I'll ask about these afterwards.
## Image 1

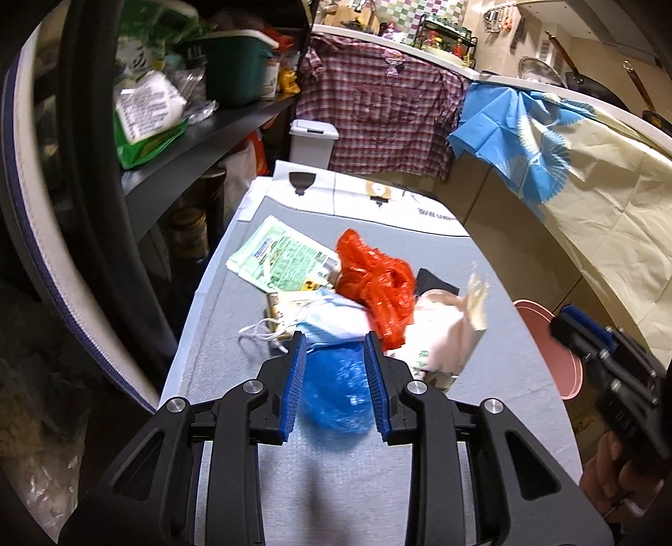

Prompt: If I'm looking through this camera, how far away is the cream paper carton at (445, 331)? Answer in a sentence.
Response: Looking through the camera, the cream paper carton at (445, 331) is about 24.8 cm away.

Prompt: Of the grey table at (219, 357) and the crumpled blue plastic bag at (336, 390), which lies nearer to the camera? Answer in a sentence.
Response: Comparing the grey table at (219, 357) with the crumpled blue plastic bag at (336, 390), the nearer to the camera is the crumpled blue plastic bag.

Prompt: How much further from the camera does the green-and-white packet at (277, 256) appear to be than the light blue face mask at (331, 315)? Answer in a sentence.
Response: Subtracting the depth of the light blue face mask at (331, 315) from that of the green-and-white packet at (277, 256) gives 9.2 cm.

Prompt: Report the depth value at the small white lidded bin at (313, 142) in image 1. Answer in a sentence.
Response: The camera sees the small white lidded bin at (313, 142) in image 1 at a depth of 93.3 cm.

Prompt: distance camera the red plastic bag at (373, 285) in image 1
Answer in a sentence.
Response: The depth of the red plastic bag at (373, 285) in image 1 is 25.1 cm.

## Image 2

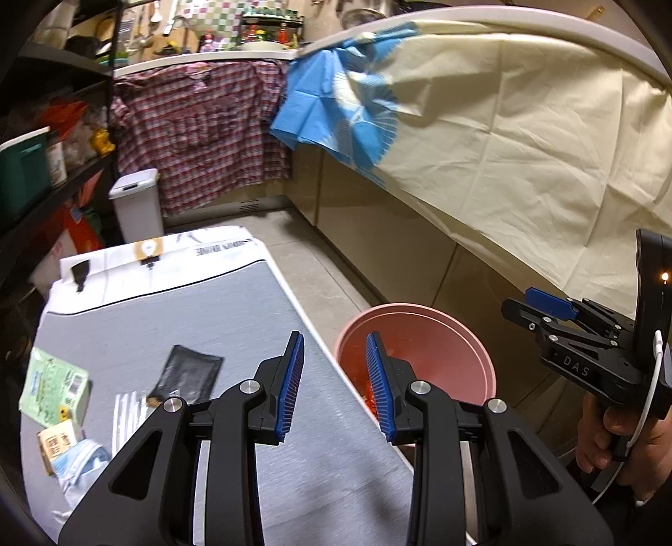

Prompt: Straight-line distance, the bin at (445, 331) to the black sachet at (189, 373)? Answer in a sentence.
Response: The distance separating the bin at (445, 331) and the black sachet at (189, 373) is roughly 40.4 cm.

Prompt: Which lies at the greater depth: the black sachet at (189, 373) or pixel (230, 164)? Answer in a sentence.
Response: Of the black sachet at (189, 373) and pixel (230, 164), the camera is farther from pixel (230, 164).

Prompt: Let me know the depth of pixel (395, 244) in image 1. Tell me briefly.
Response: Pixel (395, 244) in image 1 sits 43.2 cm from the camera.

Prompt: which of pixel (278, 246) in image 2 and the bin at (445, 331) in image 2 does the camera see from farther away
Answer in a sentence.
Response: Ranking pixel (278, 246) in image 2 and the bin at (445, 331) in image 2 by depth, the farther comes out as pixel (278, 246) in image 2.

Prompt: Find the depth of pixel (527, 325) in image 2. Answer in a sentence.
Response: By my estimate, pixel (527, 325) in image 2 is 15.8 cm from the camera.

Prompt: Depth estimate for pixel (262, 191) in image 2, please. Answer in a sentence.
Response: By my estimate, pixel (262, 191) in image 2 is 121.6 cm from the camera.

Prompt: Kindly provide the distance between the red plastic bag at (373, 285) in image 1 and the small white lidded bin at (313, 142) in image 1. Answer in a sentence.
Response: A string stretched from the red plastic bag at (373, 285) in image 1 to the small white lidded bin at (313, 142) in image 1 would measure 87.5 cm.

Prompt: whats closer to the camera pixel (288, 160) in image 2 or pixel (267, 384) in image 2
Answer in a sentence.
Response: Between pixel (288, 160) in image 2 and pixel (267, 384) in image 2, the one that comes first in depth is pixel (267, 384) in image 2.

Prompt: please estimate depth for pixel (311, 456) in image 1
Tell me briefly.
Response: Pixel (311, 456) in image 1 sits 17.0 cm from the camera.

